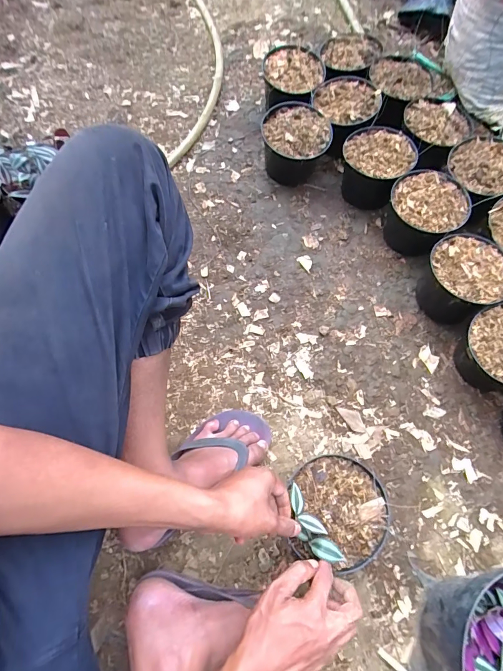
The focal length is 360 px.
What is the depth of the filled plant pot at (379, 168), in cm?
79.3
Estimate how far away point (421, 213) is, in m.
0.693
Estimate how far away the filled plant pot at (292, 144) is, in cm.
81.9
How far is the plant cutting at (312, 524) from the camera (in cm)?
48.3
